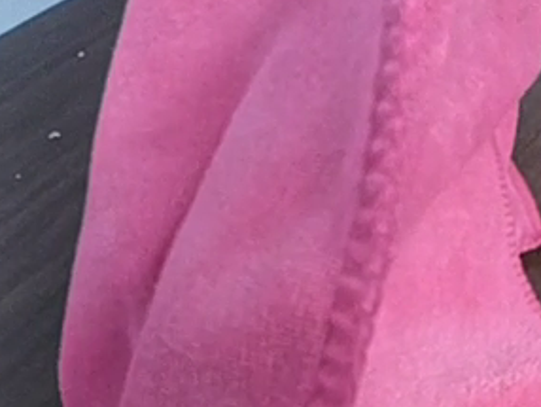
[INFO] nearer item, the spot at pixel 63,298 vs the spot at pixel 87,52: the spot at pixel 63,298
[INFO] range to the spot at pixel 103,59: 366mm
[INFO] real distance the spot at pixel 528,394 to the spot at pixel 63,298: 165mm
